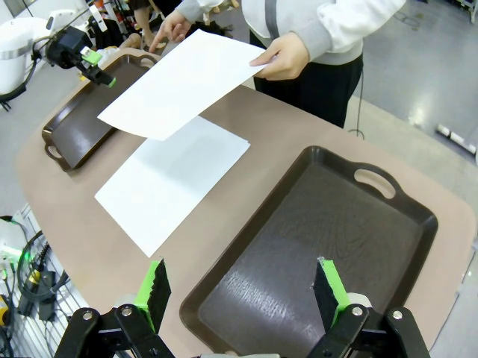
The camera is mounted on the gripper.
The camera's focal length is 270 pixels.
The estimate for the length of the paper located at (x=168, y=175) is 11.6 inches.
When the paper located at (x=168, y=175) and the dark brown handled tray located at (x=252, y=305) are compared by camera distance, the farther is the paper.
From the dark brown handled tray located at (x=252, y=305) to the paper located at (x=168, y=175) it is 12.0 inches.
